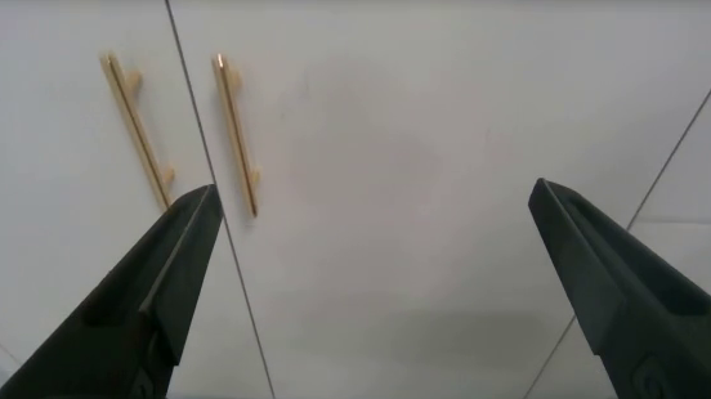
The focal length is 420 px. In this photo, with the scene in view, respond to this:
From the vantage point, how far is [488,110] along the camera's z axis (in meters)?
0.316

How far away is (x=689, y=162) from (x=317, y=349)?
46.8cm

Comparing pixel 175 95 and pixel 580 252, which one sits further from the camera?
pixel 175 95

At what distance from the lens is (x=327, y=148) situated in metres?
0.340

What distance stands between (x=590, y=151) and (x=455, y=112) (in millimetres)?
120

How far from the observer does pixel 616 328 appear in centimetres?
8.9

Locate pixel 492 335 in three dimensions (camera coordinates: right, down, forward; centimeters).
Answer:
(17.6, 17.6, 54.1)

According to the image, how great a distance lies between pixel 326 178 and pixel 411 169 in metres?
0.072

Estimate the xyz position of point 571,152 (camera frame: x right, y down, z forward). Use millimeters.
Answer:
(172, -38, 342)

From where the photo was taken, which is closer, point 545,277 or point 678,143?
point 678,143

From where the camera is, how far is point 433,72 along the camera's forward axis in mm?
295

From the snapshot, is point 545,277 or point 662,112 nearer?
point 662,112

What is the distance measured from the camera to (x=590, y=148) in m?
0.340

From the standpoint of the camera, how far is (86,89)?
0.304 meters

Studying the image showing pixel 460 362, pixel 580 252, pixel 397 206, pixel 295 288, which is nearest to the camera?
pixel 580 252

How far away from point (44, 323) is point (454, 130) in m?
0.580

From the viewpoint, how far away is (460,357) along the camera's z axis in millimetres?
584

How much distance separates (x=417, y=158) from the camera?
34.7 centimetres

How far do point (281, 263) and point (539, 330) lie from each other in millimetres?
336

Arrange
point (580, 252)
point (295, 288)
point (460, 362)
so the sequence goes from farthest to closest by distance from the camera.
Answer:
point (460, 362) > point (295, 288) > point (580, 252)

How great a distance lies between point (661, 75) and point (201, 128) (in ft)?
1.100

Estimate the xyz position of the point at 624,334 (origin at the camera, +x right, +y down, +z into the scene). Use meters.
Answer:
(0.055, 0.028, 0.087)

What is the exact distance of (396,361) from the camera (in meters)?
0.600
